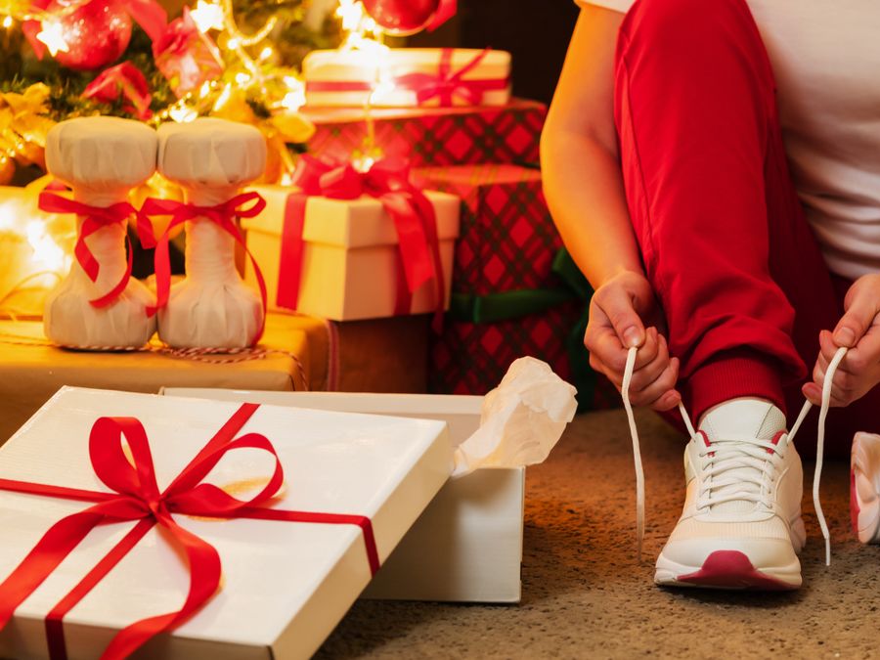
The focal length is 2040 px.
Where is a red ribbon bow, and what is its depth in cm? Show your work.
Location: (393, 204)
Edges: (287, 198), (439, 249)
Apparent size = sqrt((439 - 287)^2 + (249 - 198)^2) = 160 px
True size ≈ 15.3 cm
Depth = focal length * true size / apparent size = 2040 * 15.3 / 160 = 195.1 cm
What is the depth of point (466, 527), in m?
1.451
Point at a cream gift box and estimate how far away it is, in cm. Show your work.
Location: (451, 521)
Edges: (165, 387), (517, 589)
Apparent size = sqrt((517 - 165)^2 + (589 - 387)^2) = 406 px
True size ≈ 28.9 cm
Depth = focal length * true size / apparent size = 2040 * 28.9 / 406 = 145.2 cm
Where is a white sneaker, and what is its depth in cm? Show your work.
Location: (738, 506)
Edges: (724, 588), (755, 402)
Apparent size = sqrt((755 - 724)^2 + (588 - 402)^2) = 189 px
True size ≈ 13.7 cm
Depth = focal length * true size / apparent size = 2040 * 13.7 / 189 = 147.9 cm
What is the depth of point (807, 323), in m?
1.730
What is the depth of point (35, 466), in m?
1.434
